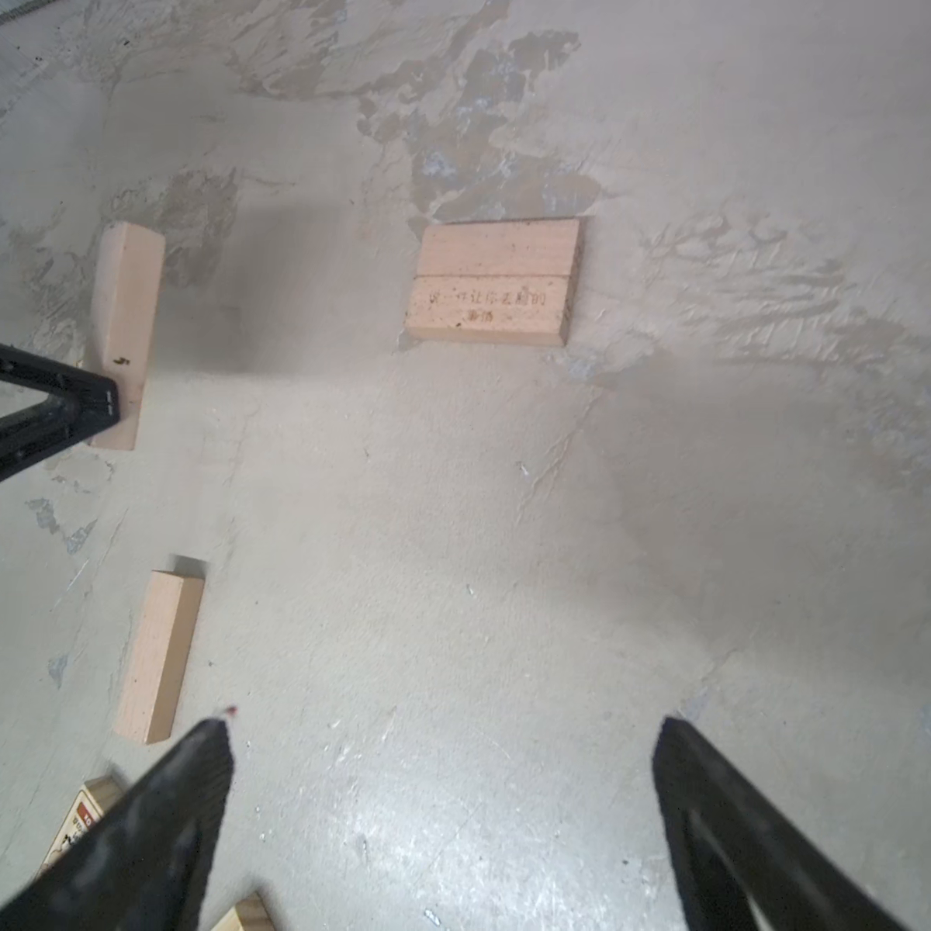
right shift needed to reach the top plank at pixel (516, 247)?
yes

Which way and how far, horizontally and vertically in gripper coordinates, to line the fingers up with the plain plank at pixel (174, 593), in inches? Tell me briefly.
Shift 5.2 inches left and 3.5 inches down.

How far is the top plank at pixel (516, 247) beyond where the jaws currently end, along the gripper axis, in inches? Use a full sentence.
The gripper's remaining advance to be level with the top plank at pixel (516, 247) is 7.4 inches.

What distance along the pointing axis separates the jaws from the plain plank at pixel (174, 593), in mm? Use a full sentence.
The axial distance from the jaws to the plain plank at pixel (174, 593) is 149 millimetres.

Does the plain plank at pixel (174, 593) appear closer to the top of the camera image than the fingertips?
Yes.

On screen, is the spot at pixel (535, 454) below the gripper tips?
No.

